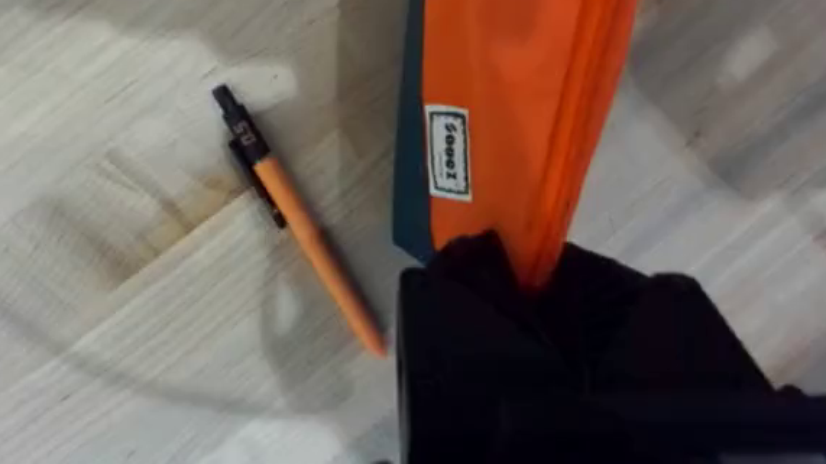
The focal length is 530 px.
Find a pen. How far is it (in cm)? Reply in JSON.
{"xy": [250, 148], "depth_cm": 21.6}
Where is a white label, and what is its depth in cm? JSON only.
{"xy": [453, 182], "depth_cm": 21.3}
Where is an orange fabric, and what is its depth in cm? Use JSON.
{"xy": [530, 2], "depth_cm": 16.4}
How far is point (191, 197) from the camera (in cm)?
22.4
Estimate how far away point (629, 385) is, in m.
0.121
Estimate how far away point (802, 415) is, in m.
0.097
